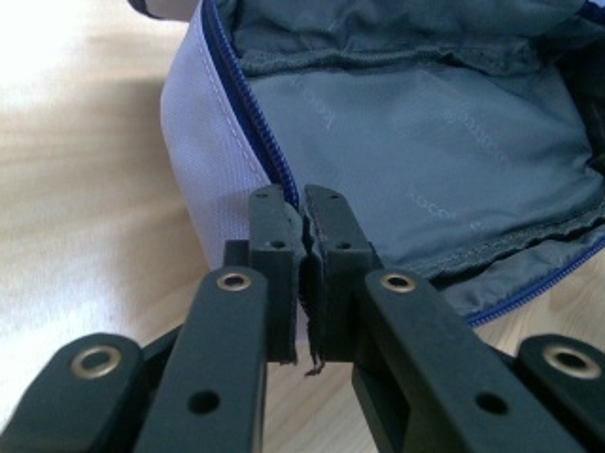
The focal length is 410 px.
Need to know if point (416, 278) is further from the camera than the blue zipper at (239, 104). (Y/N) N
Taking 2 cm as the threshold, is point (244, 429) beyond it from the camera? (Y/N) Y
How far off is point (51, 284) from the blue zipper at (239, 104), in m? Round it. about 0.11 m
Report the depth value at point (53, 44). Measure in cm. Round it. about 22 cm
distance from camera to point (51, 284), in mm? about 150 mm
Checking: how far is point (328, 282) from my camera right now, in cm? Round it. about 8 cm
